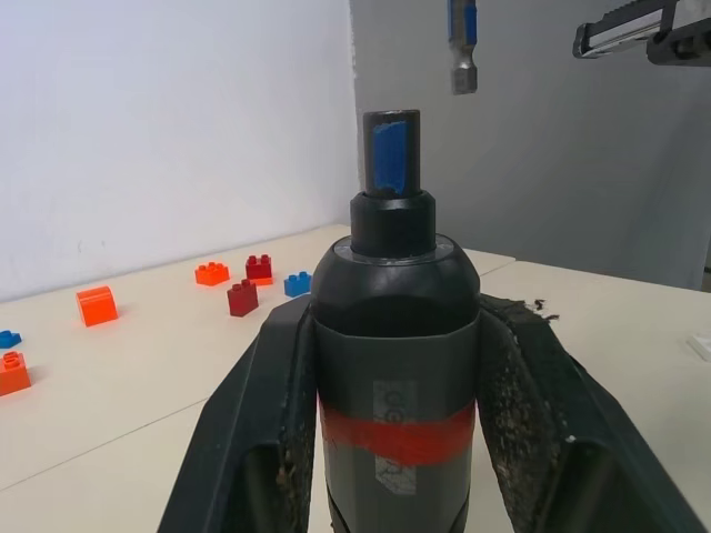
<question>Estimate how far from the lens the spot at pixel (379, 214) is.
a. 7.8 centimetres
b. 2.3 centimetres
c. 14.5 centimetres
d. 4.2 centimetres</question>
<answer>a</answer>
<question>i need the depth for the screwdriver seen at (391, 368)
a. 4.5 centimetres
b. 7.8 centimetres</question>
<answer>b</answer>
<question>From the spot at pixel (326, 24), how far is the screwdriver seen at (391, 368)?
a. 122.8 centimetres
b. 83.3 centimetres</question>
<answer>b</answer>
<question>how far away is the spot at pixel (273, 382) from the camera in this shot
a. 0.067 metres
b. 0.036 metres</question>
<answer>a</answer>
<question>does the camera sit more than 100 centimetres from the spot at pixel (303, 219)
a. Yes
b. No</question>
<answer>b</answer>
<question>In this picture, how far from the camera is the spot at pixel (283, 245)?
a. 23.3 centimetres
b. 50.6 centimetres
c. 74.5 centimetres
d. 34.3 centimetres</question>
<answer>c</answer>
